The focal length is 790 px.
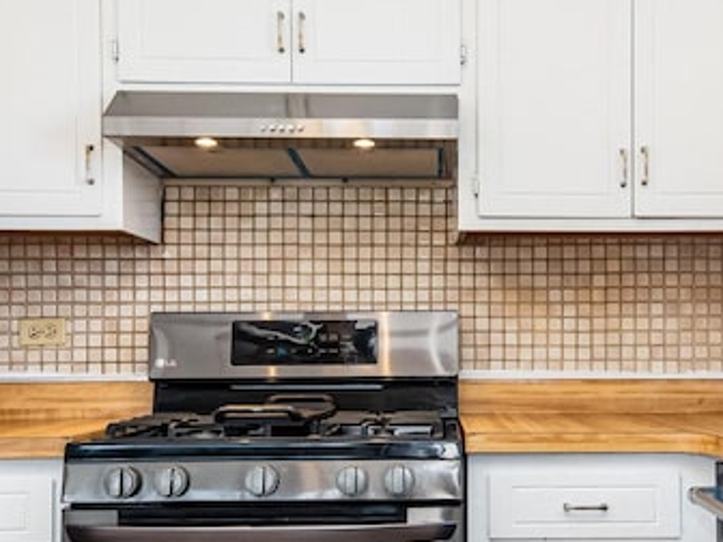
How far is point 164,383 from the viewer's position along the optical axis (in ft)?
7.17

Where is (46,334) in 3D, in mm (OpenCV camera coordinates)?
(-839, 178, 2248)

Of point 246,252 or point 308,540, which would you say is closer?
point 308,540

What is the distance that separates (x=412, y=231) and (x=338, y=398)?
502mm

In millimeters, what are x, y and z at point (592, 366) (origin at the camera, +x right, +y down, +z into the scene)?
(638, 263, 2106)

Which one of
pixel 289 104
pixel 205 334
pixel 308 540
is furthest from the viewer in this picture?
pixel 205 334

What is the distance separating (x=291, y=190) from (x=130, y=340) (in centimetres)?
60

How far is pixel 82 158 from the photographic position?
1.98 metres

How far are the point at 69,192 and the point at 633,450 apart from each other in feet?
4.66

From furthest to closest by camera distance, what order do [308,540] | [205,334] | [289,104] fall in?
[205,334] → [289,104] → [308,540]

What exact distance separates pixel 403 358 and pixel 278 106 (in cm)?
72

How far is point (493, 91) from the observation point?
190 cm

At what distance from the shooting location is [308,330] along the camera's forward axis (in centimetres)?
214

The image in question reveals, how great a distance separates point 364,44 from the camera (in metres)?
1.93

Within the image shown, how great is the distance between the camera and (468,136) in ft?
6.25

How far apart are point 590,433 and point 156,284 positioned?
127 cm

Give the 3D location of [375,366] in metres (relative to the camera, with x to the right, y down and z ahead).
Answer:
(0.04, 0.26, 2.10)

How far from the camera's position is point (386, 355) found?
2104mm

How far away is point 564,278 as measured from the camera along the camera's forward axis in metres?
2.14

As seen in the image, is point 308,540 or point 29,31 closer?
point 308,540

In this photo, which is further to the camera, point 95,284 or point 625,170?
point 95,284

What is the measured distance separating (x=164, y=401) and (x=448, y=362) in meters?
0.77

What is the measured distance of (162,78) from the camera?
1968 mm
